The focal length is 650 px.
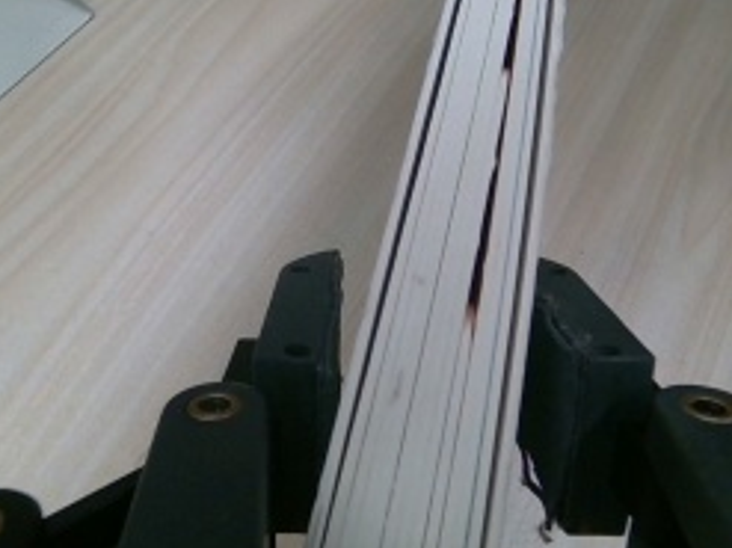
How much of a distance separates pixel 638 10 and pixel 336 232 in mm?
174

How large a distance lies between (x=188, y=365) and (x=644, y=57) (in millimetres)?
218

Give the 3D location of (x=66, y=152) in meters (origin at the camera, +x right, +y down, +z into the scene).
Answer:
(-0.106, -0.043, 0.227)

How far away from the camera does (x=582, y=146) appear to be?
24.3cm

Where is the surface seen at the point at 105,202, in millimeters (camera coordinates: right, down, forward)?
(-89, -24, 218)

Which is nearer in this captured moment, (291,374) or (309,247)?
(291,374)

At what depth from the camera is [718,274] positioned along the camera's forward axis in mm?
222

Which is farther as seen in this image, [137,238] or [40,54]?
[40,54]

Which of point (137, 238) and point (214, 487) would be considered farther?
point (137, 238)

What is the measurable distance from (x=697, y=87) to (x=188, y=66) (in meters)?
0.204

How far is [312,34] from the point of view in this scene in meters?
0.259

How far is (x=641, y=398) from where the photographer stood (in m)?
0.077

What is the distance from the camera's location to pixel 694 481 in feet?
0.202

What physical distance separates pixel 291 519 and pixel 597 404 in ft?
0.130

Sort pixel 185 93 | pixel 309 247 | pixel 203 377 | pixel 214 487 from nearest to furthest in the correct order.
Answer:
pixel 214 487, pixel 203 377, pixel 309 247, pixel 185 93

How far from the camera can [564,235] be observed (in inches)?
8.85

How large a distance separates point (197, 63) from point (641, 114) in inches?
6.87

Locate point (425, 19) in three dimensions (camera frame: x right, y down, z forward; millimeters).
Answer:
(25, -106, 268)

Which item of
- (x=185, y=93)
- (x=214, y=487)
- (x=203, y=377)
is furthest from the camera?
(x=185, y=93)

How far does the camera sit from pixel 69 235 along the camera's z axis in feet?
0.695

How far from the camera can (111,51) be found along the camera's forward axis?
0.249 meters

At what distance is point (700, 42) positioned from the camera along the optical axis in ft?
0.893

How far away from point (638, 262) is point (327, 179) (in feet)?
0.367
